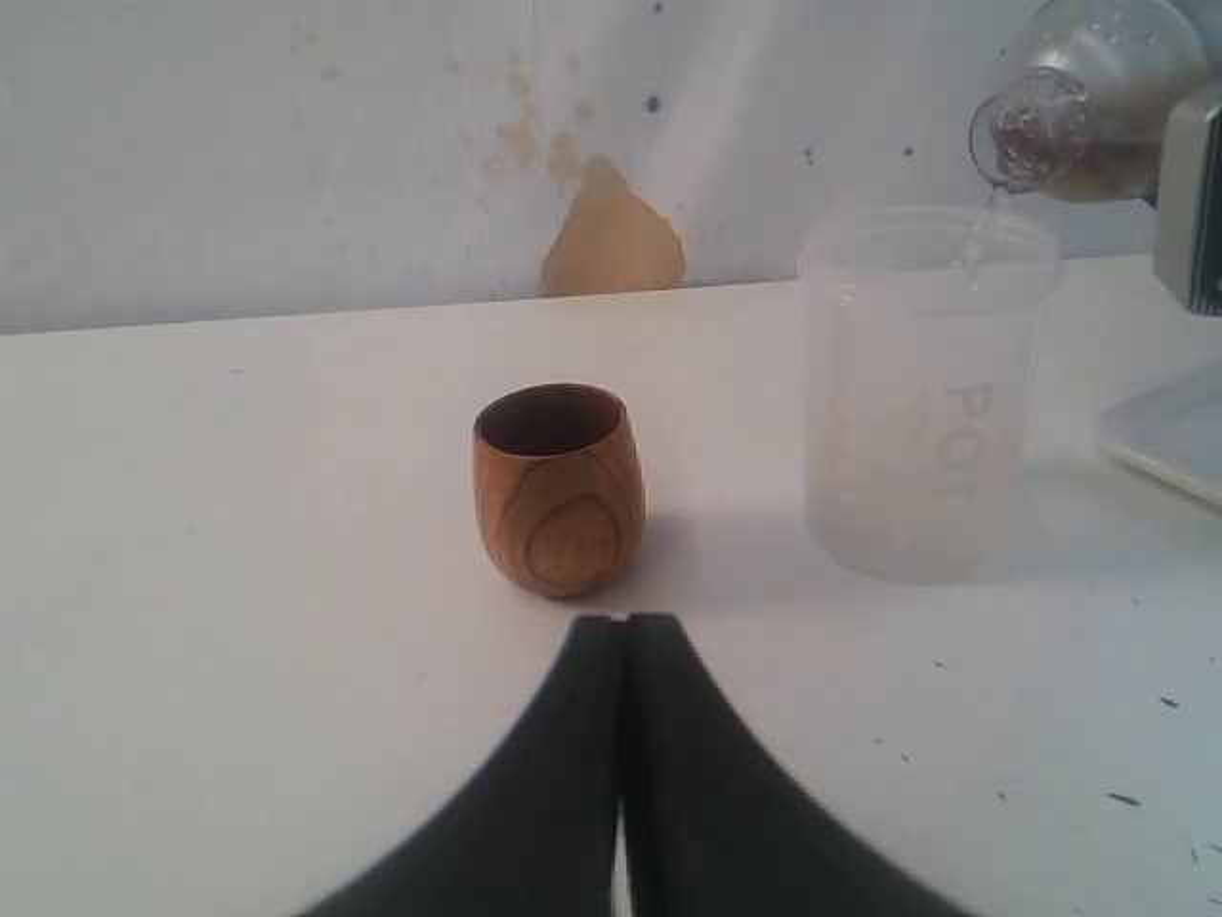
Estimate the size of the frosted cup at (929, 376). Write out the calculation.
Real size ≈ 16.1 cm
Edge pixels: (929, 209), (929, 581)
Size in the image = 581 − 209 = 372 px
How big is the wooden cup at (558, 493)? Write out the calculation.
Real size ≈ 9.2 cm
Edge pixels: (545, 387), (572, 597)
Size in the image = √((572 − 545)² + (597 − 387)²) = 212 px
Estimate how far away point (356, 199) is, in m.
0.70
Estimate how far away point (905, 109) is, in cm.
67.8
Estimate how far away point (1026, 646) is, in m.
0.37
